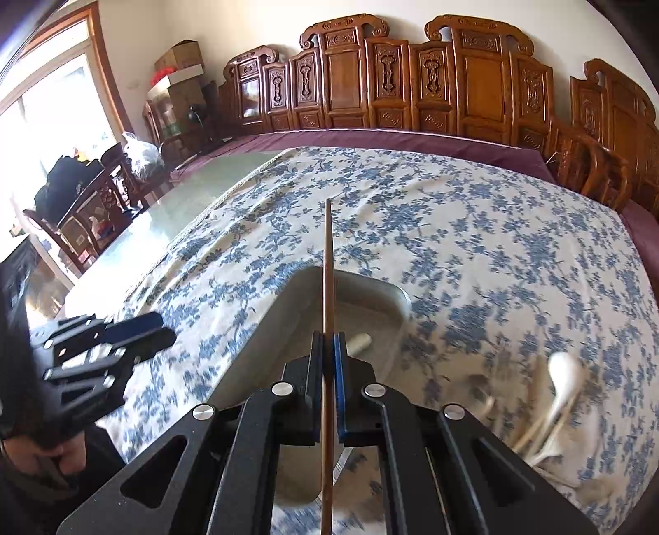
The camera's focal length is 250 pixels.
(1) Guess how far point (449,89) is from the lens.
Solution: 0.812 m
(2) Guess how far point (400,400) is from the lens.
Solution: 0.074 m
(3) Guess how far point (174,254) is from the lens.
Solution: 0.430 m
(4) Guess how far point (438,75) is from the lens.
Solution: 0.798 m
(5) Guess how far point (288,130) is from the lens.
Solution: 1.371 m
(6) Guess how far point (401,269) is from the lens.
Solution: 0.308 m
